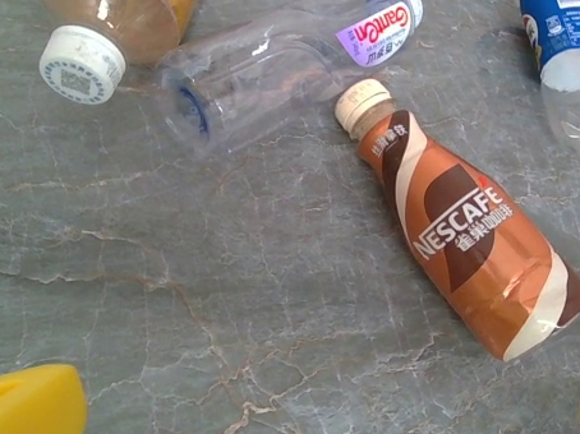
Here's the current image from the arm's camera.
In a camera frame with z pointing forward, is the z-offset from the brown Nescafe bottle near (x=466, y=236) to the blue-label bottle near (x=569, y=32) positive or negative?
positive
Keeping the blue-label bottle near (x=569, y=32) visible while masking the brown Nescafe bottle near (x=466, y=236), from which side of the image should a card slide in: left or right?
left
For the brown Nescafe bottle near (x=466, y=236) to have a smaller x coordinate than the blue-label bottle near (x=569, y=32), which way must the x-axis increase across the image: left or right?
right
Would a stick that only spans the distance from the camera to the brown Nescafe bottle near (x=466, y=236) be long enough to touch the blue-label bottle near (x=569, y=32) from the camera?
no
